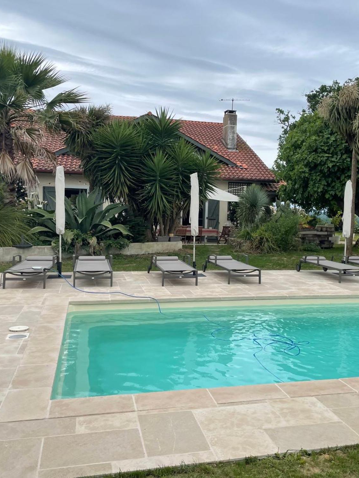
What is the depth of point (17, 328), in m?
6.14
